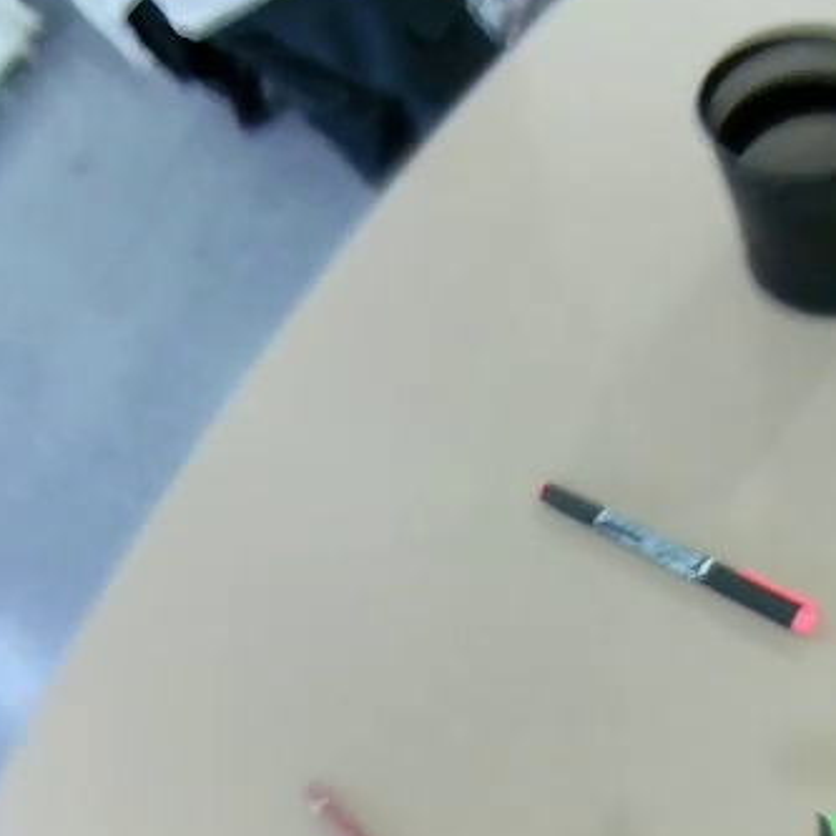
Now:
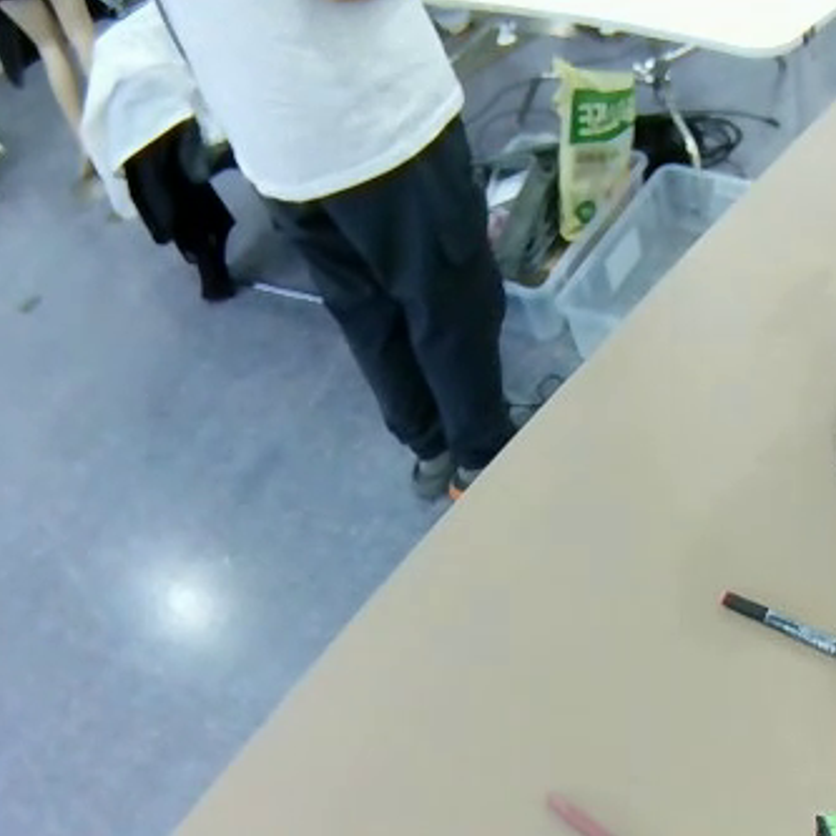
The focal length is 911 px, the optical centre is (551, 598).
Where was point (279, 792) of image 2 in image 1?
[69, 755]
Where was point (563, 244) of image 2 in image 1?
hidden
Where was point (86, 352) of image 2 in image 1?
[134, 205]
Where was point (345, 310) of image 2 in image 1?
[325, 120]
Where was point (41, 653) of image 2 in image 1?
[105, 521]
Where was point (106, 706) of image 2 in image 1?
hidden
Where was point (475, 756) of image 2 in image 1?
[238, 721]
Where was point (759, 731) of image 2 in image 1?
[576, 701]
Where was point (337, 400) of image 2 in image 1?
hidden
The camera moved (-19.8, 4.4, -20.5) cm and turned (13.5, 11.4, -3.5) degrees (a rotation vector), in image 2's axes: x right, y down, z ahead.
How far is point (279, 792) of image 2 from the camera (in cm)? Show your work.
In image 1: (69, 755)
Lens distortion: too large to triangulate
Depth ~ 59.1 cm
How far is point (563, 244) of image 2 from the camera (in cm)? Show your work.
In image 1: hidden, so can't triangulate
Depth ~ 192.5 cm
